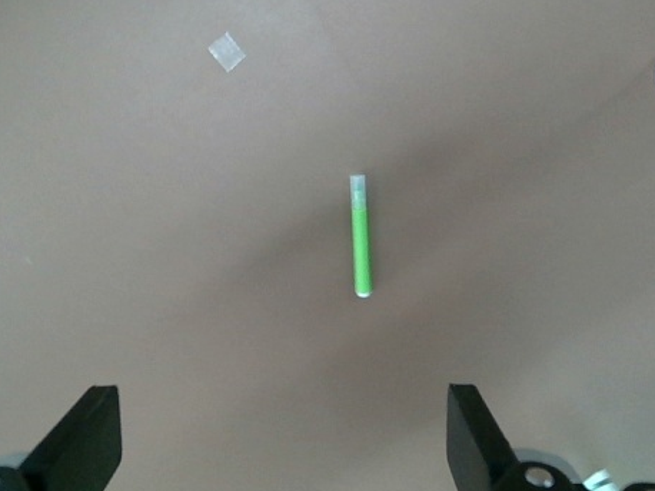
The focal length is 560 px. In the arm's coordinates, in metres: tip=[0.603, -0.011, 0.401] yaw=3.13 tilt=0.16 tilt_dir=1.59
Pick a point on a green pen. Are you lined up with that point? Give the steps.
Green pen: pixel (359, 181)
Spot straight below the gripper: (307, 147)
Error right in the picture ≈ 0.052 m
Error up in the picture ≈ -0.035 m
Picture right, in the arm's axes = (cos(yaw), sin(yaw)) = (cos(3.13), sin(3.13)) = (-1.000, 0.012)
Picture up, in the arm's axes = (-sin(yaw), cos(yaw)) = (-0.012, -1.000)
Move = error right × picture right + error up × picture up = 0.052 × (-1.000, 0.012) + (-0.035) × (-0.012, -1.000) = (-0.052, 0.036) m
Goal = tip + move = (0.603, -0.011) + (-0.052, 0.036) = (0.551, 0.025) m
Distance to move = √((-0.052)² + 0.036²) = 0.063 m
Lined up (within 0.02 m)? 0.063 ≥ 0.02, so no
